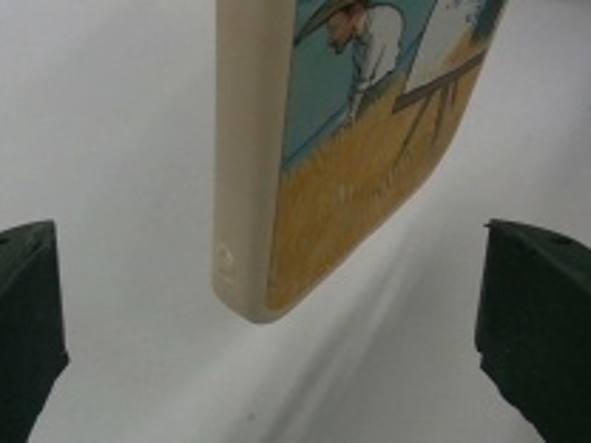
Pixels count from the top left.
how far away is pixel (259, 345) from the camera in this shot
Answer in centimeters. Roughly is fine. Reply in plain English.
Seen from the camera, pixel (259, 345) lies at a depth of 17 centimeters.
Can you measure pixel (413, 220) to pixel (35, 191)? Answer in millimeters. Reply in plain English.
The segment joining pixel (413, 220) and pixel (35, 191) has a length of 126 millimeters.
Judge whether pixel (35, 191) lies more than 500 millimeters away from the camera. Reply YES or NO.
NO
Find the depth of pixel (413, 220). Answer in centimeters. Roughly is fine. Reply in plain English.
Seen from the camera, pixel (413, 220) lies at a depth of 20 centimeters.
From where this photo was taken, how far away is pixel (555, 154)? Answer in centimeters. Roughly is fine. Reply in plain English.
In this image, the depth of pixel (555, 154) is roughly 22 centimeters.
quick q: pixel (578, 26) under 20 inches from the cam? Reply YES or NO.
YES
